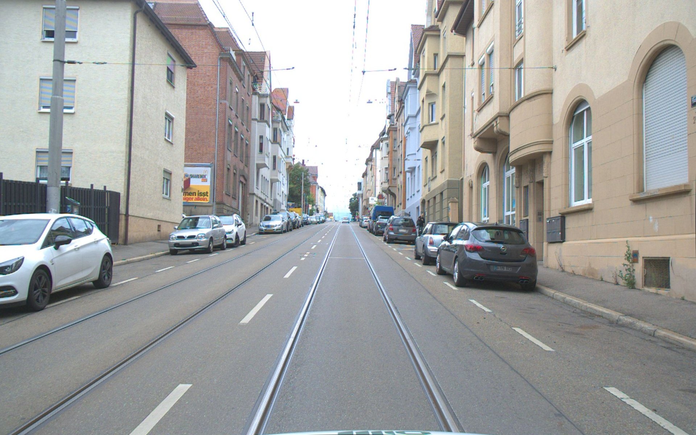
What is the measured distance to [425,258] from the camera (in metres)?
19.4

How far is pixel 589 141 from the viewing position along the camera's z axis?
50.5ft

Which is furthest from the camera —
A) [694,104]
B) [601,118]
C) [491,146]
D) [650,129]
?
[491,146]

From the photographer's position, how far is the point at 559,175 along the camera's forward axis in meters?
16.8

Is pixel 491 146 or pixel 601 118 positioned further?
pixel 491 146

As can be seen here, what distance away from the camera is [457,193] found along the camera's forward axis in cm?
3415

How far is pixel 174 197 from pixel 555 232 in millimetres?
20686

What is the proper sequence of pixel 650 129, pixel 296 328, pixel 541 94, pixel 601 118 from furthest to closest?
1. pixel 541 94
2. pixel 601 118
3. pixel 650 129
4. pixel 296 328

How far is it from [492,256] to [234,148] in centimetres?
3696

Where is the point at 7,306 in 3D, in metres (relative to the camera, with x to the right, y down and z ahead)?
(-4.92, 1.26, 8.32)

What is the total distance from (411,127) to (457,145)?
1613 centimetres

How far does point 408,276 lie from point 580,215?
4740 millimetres

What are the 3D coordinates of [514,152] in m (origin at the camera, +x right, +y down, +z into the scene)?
(5.24, -1.92, 19.05)

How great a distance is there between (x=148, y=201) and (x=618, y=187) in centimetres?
2027

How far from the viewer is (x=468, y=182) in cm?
2887

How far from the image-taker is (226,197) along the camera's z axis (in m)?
44.1

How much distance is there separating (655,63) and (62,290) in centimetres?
1204

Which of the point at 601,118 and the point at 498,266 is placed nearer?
the point at 498,266

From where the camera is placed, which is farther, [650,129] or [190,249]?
[190,249]

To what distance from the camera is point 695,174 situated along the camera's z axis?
33.7 feet

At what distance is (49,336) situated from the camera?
7295 mm

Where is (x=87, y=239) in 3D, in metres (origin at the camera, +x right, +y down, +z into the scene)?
(-4.94, 0.45, 10.85)

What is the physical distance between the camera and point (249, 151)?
2299 inches
